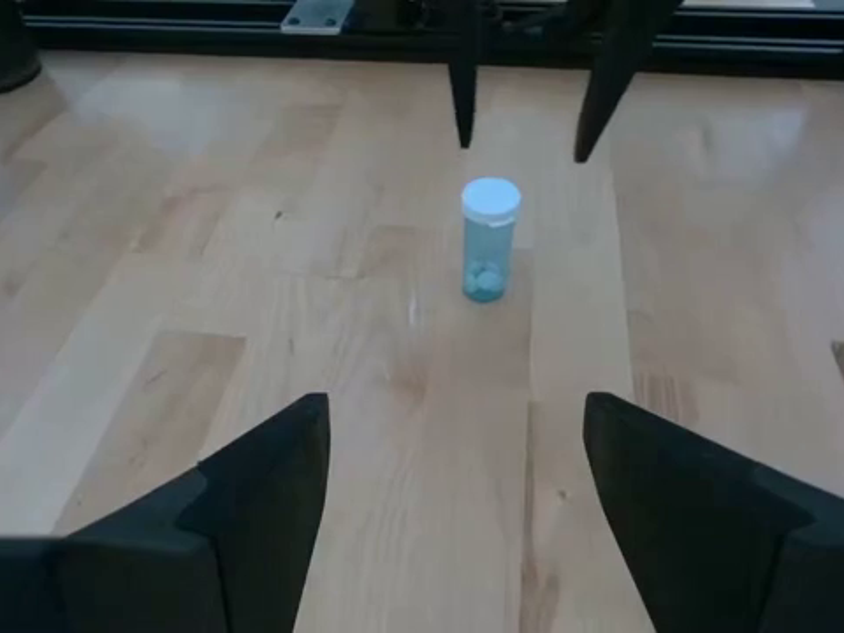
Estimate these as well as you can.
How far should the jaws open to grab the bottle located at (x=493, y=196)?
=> 22 mm
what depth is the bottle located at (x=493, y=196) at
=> 253 mm
